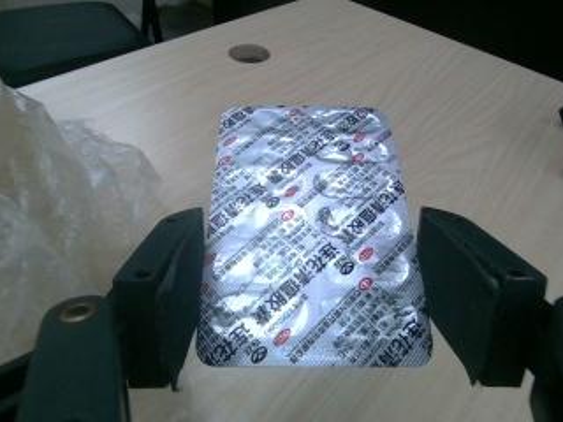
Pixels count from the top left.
- estimated 3D distance, the foil blister pack at [310, 232] to the spot at pixel [410, 361] (centimetres): 4
- camera range to the spot at pixel [442, 264] (centimetres): 9
